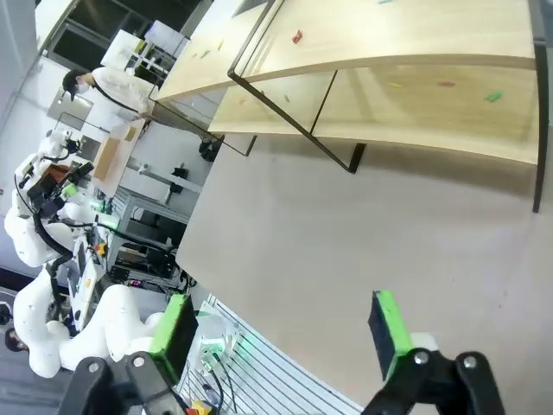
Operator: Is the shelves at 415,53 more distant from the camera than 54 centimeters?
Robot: No
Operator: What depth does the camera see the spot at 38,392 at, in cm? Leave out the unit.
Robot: 273.4
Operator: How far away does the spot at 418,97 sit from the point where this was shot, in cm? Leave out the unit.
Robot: 43.0
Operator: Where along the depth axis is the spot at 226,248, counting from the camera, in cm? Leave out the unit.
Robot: 90.0
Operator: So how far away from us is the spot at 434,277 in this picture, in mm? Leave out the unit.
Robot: 487
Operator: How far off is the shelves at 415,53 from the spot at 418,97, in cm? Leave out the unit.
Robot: 21.4
